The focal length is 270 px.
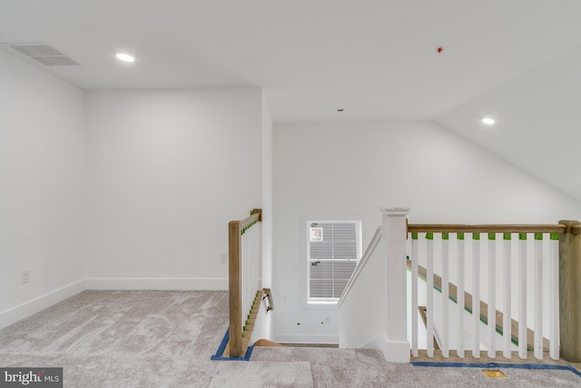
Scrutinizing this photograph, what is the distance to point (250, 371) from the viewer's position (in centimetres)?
169

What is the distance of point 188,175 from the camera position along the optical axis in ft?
10.4

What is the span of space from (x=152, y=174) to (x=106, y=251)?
41.3 inches

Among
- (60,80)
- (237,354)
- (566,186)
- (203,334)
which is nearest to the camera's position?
(237,354)

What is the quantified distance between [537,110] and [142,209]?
461cm

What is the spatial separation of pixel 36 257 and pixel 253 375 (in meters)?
2.43

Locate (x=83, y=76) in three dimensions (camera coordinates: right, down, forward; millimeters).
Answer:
(-2165, -1228, 2820)

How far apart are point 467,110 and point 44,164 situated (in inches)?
200

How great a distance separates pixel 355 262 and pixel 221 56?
387 centimetres

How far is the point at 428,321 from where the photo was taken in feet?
6.32

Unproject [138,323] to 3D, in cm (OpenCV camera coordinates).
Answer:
(-131, 112, 233)

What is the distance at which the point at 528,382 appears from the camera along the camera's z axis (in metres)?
1.63

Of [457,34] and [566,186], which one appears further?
[566,186]

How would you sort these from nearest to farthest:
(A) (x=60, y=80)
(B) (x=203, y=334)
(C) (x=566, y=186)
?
1. (B) (x=203, y=334)
2. (A) (x=60, y=80)
3. (C) (x=566, y=186)

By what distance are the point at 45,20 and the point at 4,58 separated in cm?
73

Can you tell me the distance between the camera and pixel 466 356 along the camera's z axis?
1880mm

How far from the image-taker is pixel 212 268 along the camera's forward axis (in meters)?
3.18

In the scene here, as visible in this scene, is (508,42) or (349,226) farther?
(349,226)

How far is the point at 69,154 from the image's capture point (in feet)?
9.61

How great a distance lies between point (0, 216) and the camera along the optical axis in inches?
88.9

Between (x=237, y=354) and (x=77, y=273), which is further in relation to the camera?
(x=77, y=273)

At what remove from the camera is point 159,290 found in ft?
10.3

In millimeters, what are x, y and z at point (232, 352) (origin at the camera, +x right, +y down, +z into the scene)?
(-390, 1069, 1821)
